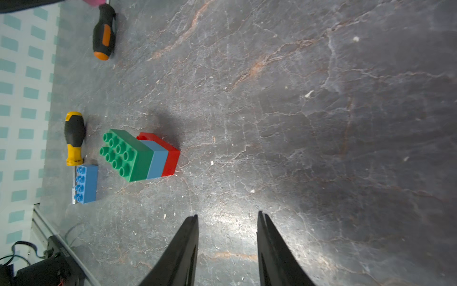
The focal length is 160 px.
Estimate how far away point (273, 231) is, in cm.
7.6
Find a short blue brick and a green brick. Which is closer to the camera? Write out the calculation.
Short blue brick: at (86, 171), depth: about 30.9 cm
Green brick: at (129, 155), depth: about 16.7 cm
Compare the depths: 16.7 < 30.9
Answer: green brick
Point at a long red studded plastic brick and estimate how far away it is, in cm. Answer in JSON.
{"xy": [145, 136], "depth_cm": 20.4}
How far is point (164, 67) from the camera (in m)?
0.212
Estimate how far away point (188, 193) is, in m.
0.184
